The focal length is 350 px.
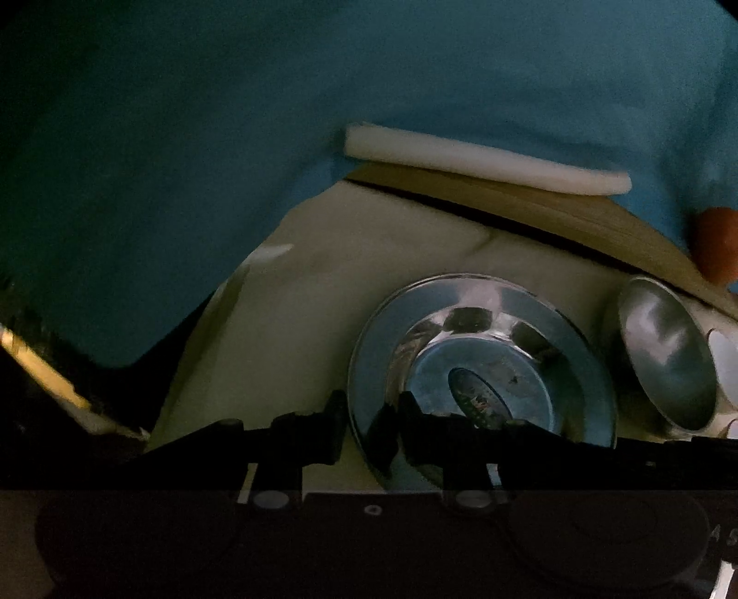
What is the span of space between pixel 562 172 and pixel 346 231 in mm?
140

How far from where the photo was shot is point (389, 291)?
0.198m

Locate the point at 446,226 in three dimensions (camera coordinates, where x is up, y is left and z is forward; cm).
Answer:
(6.4, -5.2, 23.5)

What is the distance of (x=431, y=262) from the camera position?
0.708ft

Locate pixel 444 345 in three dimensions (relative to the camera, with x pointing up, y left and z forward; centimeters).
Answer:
(-1.4, -3.8, 17.8)

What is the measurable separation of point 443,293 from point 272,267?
93 mm

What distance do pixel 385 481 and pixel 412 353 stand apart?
65mm

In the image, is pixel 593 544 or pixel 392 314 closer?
pixel 593 544

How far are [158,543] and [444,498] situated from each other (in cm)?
5.4

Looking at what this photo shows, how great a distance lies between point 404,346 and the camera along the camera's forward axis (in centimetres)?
16.6

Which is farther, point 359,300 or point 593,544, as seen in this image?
point 359,300

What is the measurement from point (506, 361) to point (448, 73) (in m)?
0.164

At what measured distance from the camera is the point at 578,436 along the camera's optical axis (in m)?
0.151

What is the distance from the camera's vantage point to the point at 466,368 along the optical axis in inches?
6.86

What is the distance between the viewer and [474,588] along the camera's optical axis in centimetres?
3.8

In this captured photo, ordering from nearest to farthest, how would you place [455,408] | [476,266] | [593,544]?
[593,544] → [455,408] → [476,266]

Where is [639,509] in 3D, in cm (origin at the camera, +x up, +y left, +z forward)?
(-3.6, -5.0, 4.3)

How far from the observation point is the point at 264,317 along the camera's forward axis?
16.8 centimetres

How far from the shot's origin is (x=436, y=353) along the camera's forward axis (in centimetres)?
17.5

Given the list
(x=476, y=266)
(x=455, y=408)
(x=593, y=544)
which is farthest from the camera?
(x=476, y=266)

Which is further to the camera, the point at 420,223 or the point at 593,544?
the point at 420,223

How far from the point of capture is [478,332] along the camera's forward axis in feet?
0.605
